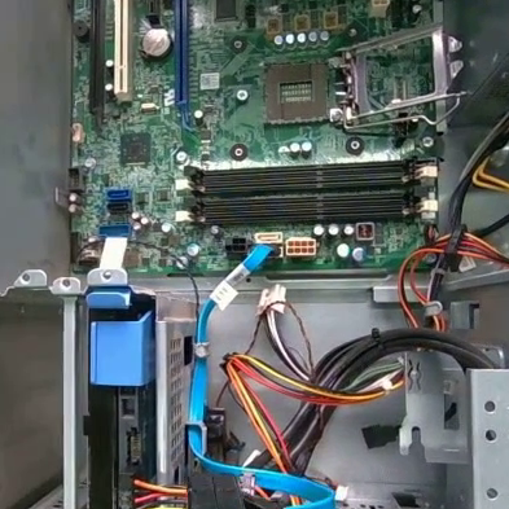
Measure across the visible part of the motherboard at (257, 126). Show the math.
True span ≈ 24.4 cm
Edge pixels: (73, 126), (435, 126)
Span in pixels = 435 - 73 = 362 px
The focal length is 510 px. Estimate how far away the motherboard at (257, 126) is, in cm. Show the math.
Depth = focal length * true span / span in pixels = 510 * 24.4 / 362 = 34.4 cm
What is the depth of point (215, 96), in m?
0.35
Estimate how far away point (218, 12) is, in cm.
35.5
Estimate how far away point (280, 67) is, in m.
0.34
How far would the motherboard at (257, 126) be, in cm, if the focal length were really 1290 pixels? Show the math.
Depth = focal length * true span / span in pixels = 1290 * 24.4 / 362 = 87.0 cm
